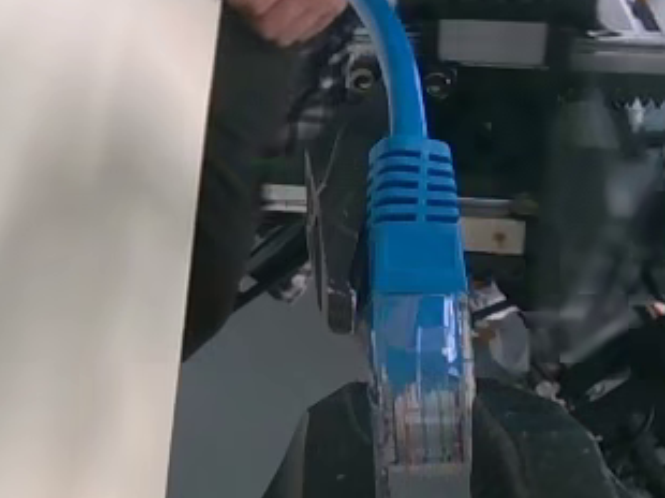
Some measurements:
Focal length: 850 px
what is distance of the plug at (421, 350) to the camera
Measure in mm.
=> About 93mm from the camera.
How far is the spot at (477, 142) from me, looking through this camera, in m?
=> 0.181m from the camera.
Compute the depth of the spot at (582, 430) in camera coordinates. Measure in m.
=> Maybe 0.082m.
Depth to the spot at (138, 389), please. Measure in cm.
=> Roughly 29.3cm from the viewpoint.
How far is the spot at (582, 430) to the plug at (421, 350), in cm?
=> ~2.0cm
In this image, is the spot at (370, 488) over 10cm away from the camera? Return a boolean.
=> False
